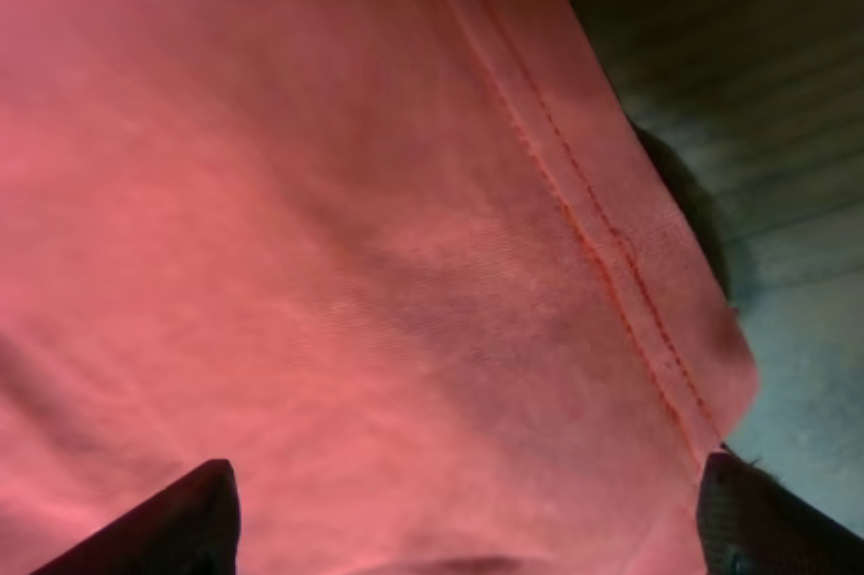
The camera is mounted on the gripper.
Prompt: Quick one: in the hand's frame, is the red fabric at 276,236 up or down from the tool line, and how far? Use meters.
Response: 0.023 meters up

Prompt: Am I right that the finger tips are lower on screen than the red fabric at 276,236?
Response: yes

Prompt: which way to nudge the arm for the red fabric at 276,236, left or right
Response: left

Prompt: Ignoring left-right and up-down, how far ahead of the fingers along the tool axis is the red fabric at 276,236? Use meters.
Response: 0.058 meters

